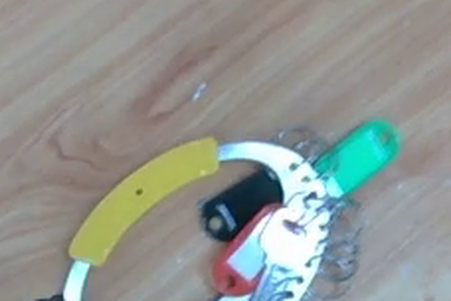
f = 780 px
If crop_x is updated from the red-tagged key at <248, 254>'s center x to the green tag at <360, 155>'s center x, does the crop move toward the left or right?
right
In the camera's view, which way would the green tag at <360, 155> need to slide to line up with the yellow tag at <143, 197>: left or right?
left
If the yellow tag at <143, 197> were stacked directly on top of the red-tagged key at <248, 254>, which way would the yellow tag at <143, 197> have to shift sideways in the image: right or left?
right
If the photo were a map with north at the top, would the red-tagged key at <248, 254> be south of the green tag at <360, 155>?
yes
